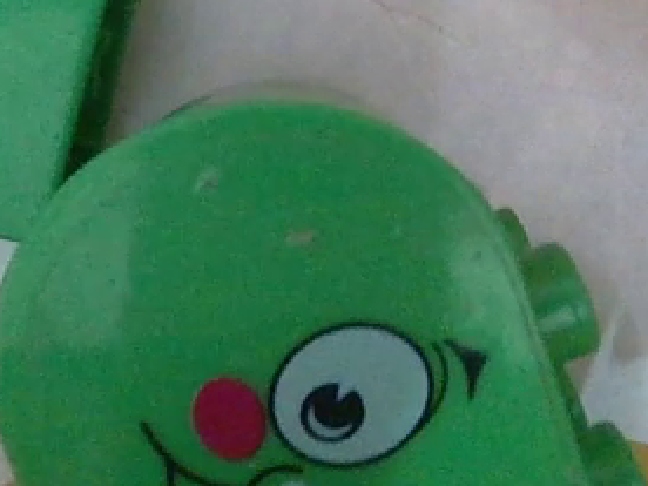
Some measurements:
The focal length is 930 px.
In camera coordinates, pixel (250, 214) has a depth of 62 millimeters.
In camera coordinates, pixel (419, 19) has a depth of 91 millimeters.
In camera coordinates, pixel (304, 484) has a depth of 66 millimeters.
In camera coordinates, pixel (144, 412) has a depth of 65 millimeters.
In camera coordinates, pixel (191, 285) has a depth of 63 millimeters.
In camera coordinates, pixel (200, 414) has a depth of 65 millimeters.
